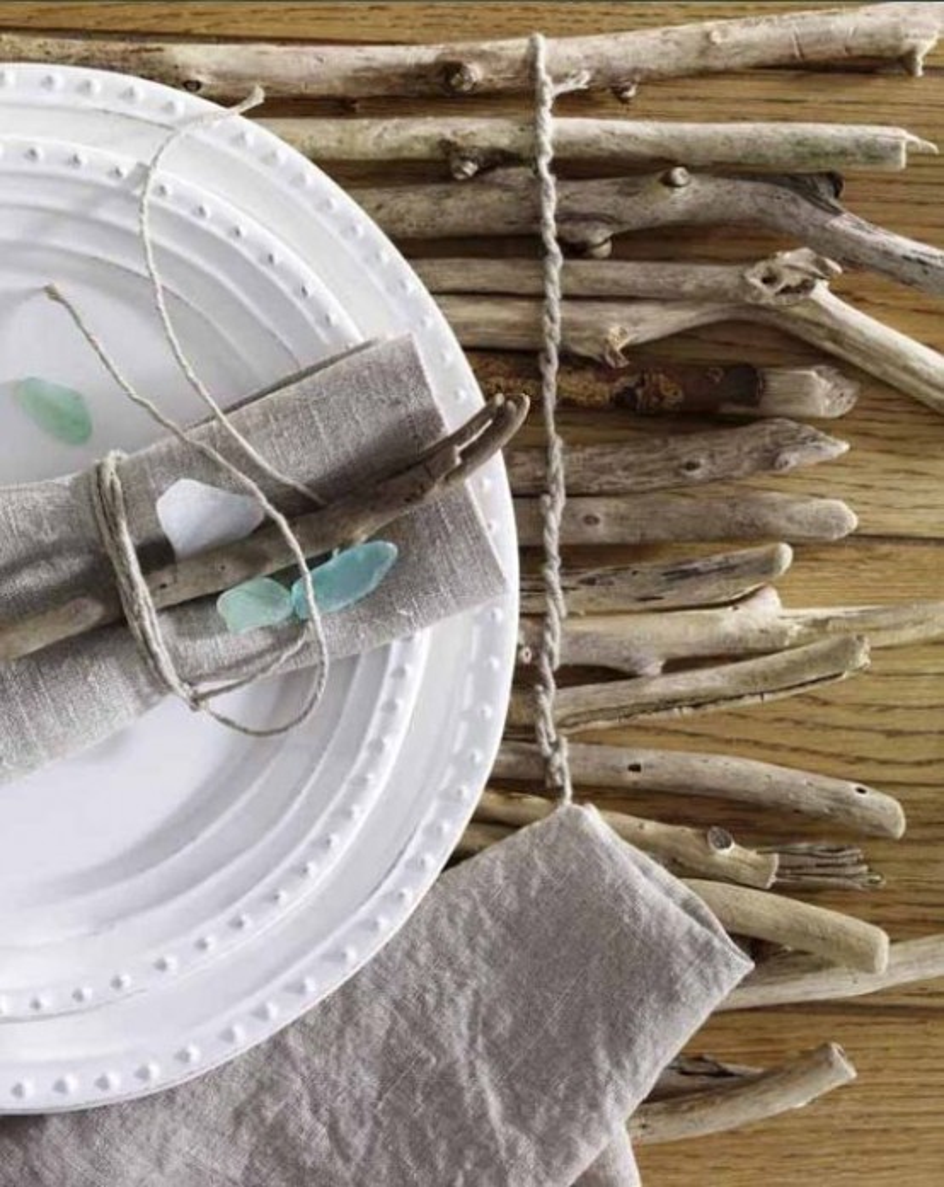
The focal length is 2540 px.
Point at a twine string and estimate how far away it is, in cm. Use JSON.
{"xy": [558, 475], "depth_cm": 71.5}
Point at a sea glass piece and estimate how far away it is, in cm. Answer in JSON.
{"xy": [205, 516], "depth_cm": 63.9}
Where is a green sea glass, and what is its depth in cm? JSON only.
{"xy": [346, 576], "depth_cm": 64.3}
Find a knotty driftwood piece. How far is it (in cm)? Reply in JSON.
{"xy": [602, 142], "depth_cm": 71.0}
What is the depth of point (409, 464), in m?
0.645
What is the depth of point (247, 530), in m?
0.644
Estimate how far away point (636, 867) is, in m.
0.717
